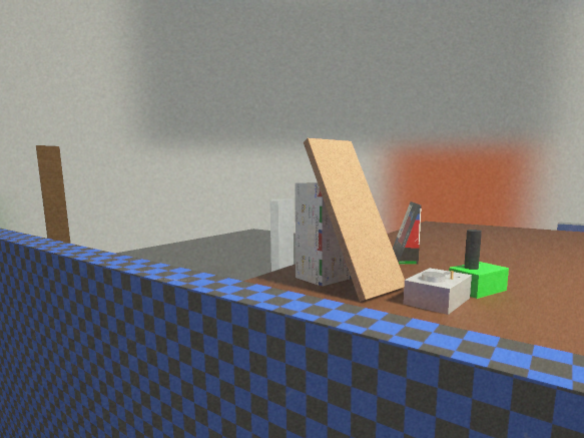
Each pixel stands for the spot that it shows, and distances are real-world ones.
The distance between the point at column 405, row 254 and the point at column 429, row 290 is 25.8 cm.
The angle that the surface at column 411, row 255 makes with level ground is 90°.
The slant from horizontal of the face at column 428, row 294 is 90°.
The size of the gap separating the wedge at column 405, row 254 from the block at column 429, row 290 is 16.8 cm.
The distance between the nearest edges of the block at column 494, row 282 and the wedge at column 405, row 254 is 14.1 cm.
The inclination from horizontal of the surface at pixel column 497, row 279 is 90°.
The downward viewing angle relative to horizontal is 7°.
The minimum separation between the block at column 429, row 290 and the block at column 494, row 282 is 0.7 cm.
